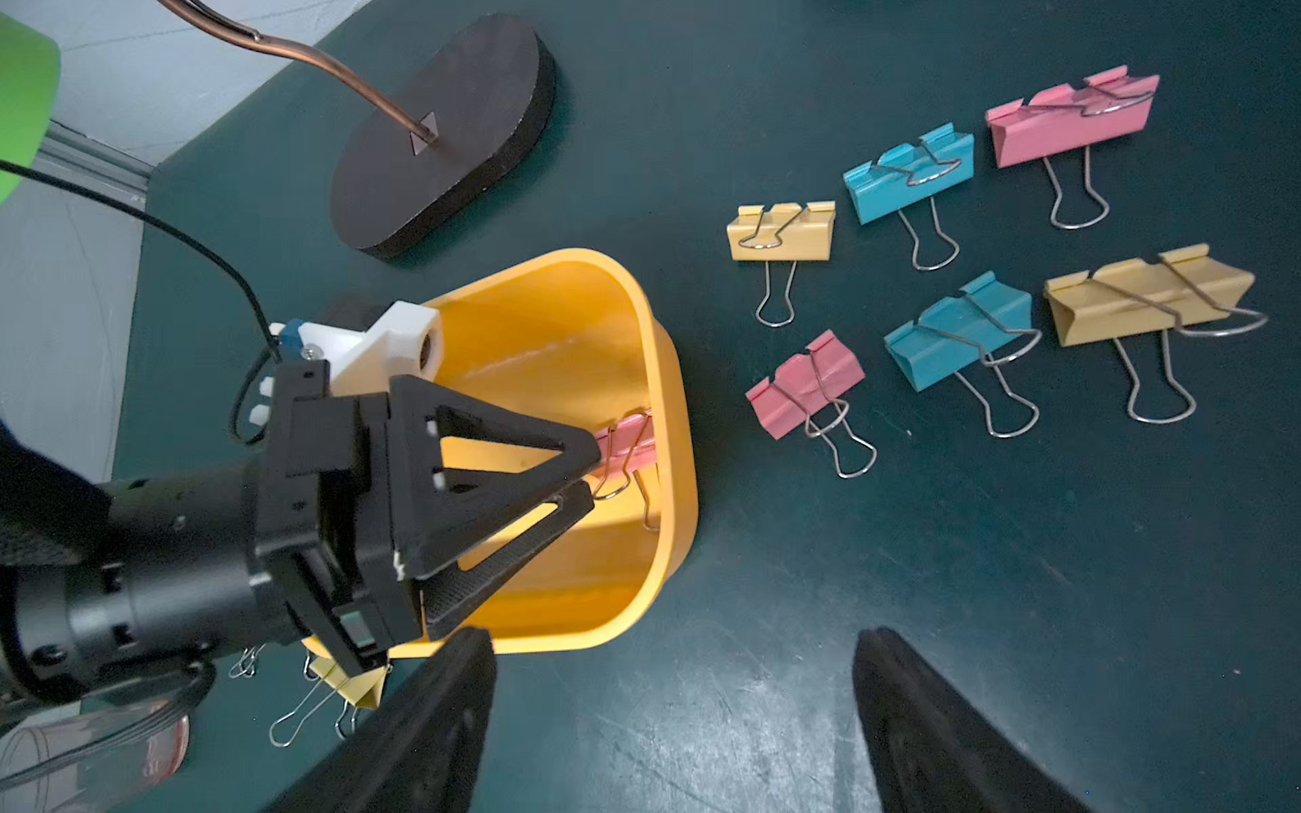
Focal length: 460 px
As far as I can tell, the large yellow clip at pixel (1147, 295) is 17 cm from the camera.
As far as I can tell, the pink clip at pixel (1069, 122) is 20 cm from the camera.
As far as I can tell, the dark green table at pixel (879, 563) is 21 cm from the camera.
As far as I can tell, the pale yellow clip at pixel (781, 229) is 22 cm from the camera.
To grasp the pink clip at pixel (1069, 122), the gripper must open about 3 cm.
